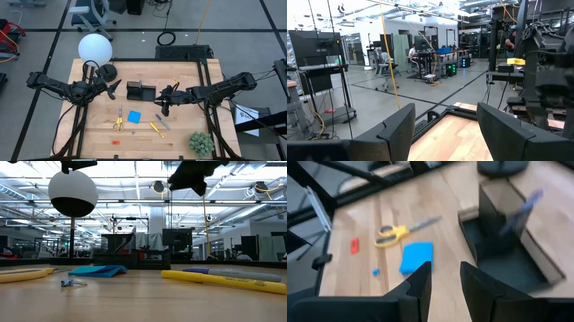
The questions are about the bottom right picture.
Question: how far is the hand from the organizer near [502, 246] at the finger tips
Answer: My estimate: 0.229 m.

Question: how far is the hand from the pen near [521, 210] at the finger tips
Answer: My estimate: 0.190 m.

